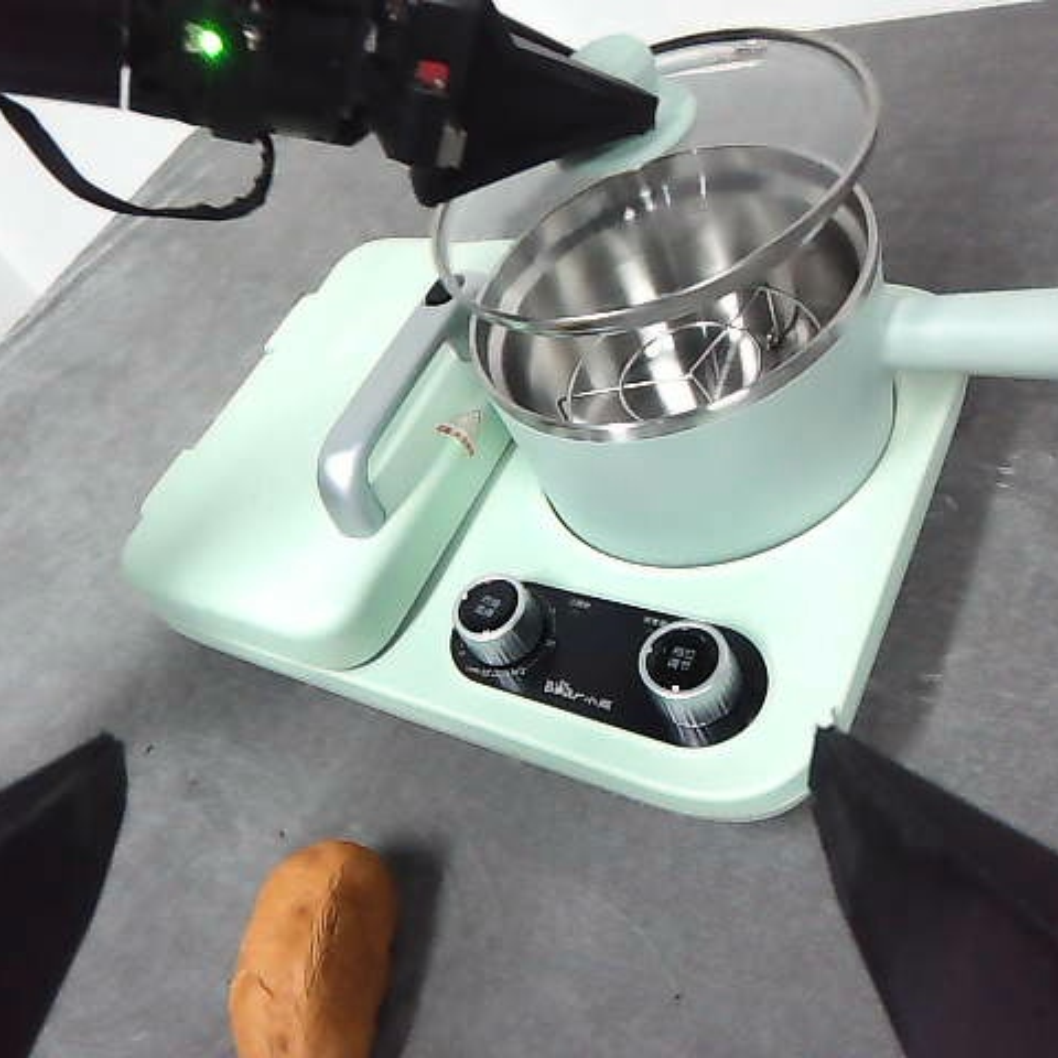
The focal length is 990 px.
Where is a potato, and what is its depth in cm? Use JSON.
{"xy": [314, 953], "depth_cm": 37.1}
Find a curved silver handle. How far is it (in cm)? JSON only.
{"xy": [344, 461], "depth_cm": 42.3}
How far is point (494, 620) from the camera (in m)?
0.397
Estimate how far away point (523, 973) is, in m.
0.383
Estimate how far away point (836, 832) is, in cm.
11.4
